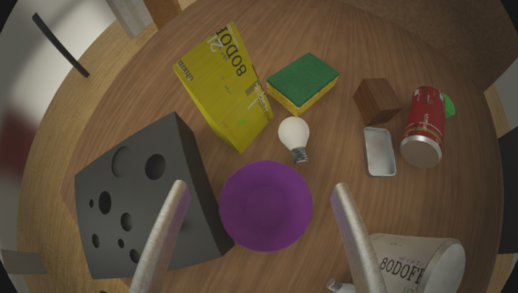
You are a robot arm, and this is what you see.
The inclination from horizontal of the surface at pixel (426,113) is 39°.
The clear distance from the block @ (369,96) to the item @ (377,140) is 0.6 centimetres.
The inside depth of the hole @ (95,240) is 0.6 centimetres.
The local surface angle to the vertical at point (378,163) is 90°.
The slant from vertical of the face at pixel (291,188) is 37°.
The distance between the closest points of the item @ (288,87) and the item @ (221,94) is 2.0 centimetres.
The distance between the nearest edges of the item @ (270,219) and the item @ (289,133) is 1.4 centimetres.
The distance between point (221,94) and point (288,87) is 9.6 centimetres.
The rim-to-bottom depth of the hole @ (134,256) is 0.6 centimetres.
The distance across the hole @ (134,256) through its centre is 1.6 centimetres.
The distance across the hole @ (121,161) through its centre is 3.9 centimetres.
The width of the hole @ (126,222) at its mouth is 2.1 centimetres.
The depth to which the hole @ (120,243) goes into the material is 0.8 centimetres.
